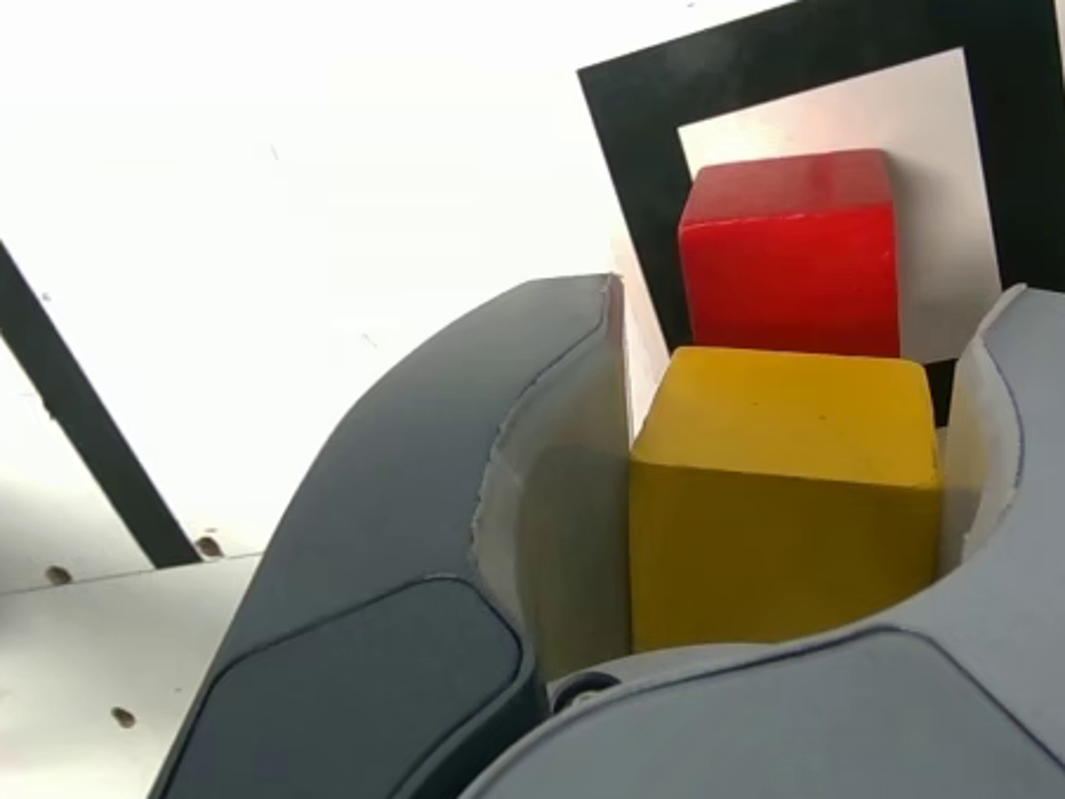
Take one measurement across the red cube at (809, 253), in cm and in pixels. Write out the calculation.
Actual span ~ 4.1 cm
Opposite edges: (679, 253), (898, 253)
Apparent span = 898 - 679 = 219 px
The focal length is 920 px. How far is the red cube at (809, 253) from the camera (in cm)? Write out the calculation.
Distance from the camera = focal length * actual span / apparent span = 920 * 4.1 / 219 = 17.2 cm
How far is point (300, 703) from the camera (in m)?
0.066
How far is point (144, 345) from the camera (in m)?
0.260
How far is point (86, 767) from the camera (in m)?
0.362
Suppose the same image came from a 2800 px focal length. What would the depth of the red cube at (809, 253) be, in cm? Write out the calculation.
Distance from the camera = focal length * actual span / apparent span = 2800 * 4.1 / 219 = 52.4 cm
